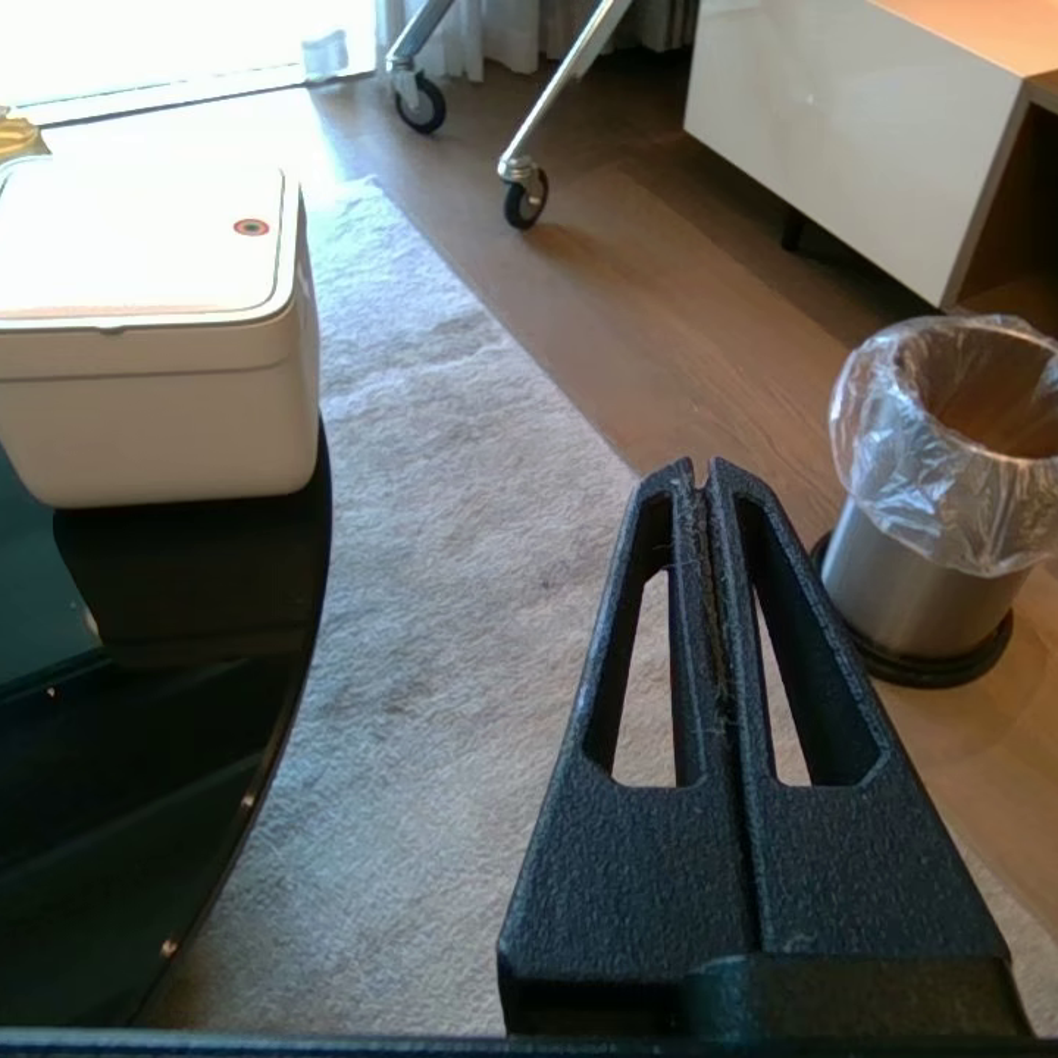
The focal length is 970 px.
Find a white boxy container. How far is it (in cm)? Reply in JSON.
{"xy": [124, 299], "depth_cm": 41.5}
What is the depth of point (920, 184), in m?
1.232
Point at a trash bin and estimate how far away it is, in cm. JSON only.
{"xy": [947, 438], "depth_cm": 78.6}
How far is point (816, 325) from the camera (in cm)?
144.5
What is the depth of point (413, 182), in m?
1.637
